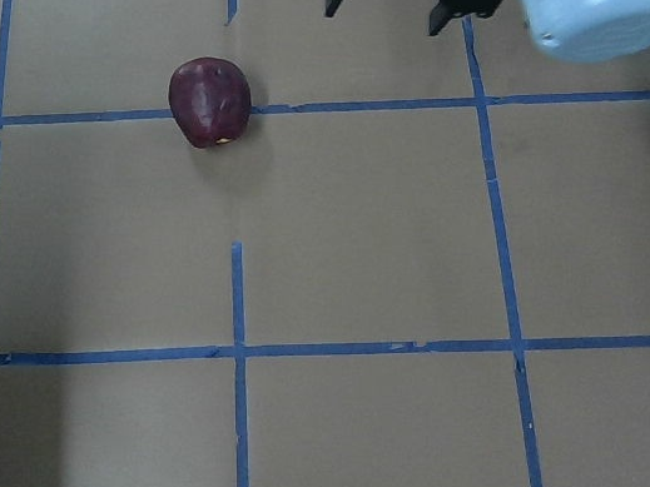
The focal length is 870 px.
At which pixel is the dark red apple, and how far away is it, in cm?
(209, 98), 81.6 cm
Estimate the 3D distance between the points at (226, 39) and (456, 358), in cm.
38.6
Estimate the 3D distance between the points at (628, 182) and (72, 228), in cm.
53.2
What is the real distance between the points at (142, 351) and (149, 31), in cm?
33.6
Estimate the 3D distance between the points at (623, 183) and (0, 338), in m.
0.602
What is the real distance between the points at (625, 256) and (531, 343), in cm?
12.4
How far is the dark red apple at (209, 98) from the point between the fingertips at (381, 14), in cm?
17.8
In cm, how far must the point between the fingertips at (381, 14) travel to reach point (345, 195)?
18.8
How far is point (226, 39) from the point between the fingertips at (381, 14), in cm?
21.7
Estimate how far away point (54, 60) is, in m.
0.921
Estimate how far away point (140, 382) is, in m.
0.778
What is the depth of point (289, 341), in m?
0.787
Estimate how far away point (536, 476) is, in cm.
73.3
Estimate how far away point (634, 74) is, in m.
0.873
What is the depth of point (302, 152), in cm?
86.3
